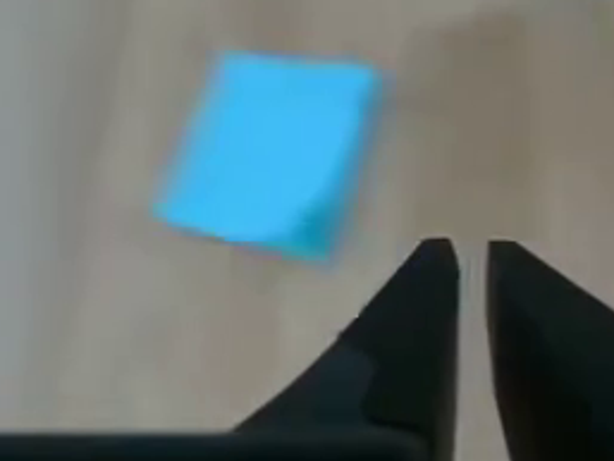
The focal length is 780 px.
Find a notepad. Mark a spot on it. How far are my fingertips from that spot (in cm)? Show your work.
Where the fingertips would meet: at (473, 278), depth ≈ 11.0 cm
Notepad: at (261, 180), depth ≈ 28.9 cm
Forward = object depth - fingertip depth = 28.9 - 11.0 = 17.9 cm
Right of the fingertips ≈ -6.2 cm
Down from the fingertips ≈ -0.5 cm
Distance = √(forward² + right² + down²) = √(17.9² + (-6.2)² + (-0.5)²) = 18.9 cm
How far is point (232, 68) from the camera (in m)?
0.319
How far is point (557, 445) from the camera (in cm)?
7.3
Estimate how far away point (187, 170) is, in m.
0.306
